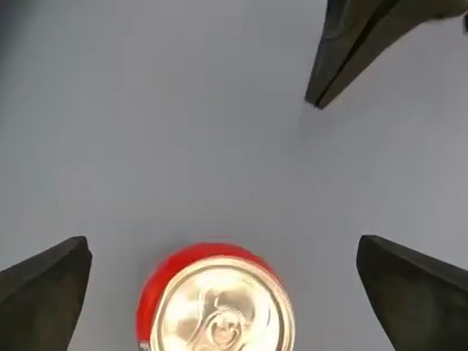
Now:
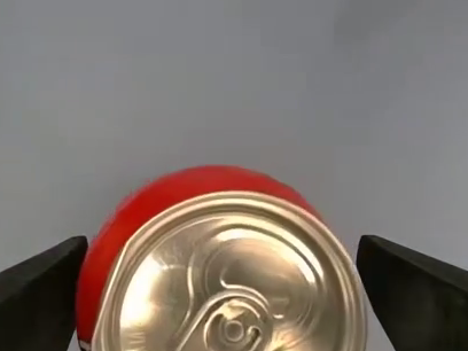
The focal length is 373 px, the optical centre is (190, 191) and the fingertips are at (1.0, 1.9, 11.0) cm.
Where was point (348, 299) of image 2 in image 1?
[285, 319]
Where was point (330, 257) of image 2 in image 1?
[276, 296]
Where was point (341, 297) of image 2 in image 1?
[281, 318]
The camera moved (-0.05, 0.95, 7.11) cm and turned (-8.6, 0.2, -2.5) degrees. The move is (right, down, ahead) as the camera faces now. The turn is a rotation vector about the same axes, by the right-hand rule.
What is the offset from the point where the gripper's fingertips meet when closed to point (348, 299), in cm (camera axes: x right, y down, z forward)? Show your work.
Same point in image 1: (285, 319)
Lens distortion: small
Corrected for the turn = (285, 319) rotated by (8.6, -0.2, 2.5) degrees = (276, 263)
Disparity in x = 276 − 348 = -72 px
Pixels from centre = 276 − 190 = 86 px
Depth = (focal length × move right − pixels from centre × move ahead) / disparity = (373 × (-0.05) − 86 × 7.11) / (-72) = (-18.65 − 611.46) / (-72) = -630.11 / (-72) = 8.8 cm
Right of the camera = (x − centre x) × depth / focal length = (348 − 190) × 8.8 / 373 = 3.7 cm
Down from the camera = (y − centre y) × depth / focal length = (299 − 191) × 8.8 / 373 = 2.5 cm
From the fingertips = (right, down, depth) − fingertips = (3.7, 2.5, 8.8) − (1.0, 1.9, 11.0) = (2.7, 0.6, -2.2) cm
If I closed now, would that point be between the fingertips? maybe
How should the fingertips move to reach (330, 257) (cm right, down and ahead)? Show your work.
Same point in image 1: (276, 296)
Lens distortion: small
Corrected for the turn = (276, 296) rotated by (8.6, -0.2, 2.5) degrees = (269, 241)
Disparity in x = 269 − 330 = -61 px
Pixels from centre = 269 − 190 = 79 px
Depth = (focal length × move right − pixels from centre × move ahead) / disparity = (373 × (-0.05) − 79 × 7.11) / (-61) = (-18.65 − 561.69) / (-61) = -580.34 / (-61) = 9.5 cm
Right of the camera = (x − centre x) × depth / focal length = (330 − 190) × 9.5 / 373 = 3.6 cm
Down from the camera = (y − centre y) × depth / focal length = (257 − 191) × 9.5 / 373 = 1.7 cm
From the fingertips = (right, down, depth) − fingertips = (3.6, 1.7, 9.5) − (1.0, 1.9, 11.0) = (2.6, -0.2, -1.5) cm
If I closed now, would that point be between the fingertips? maybe
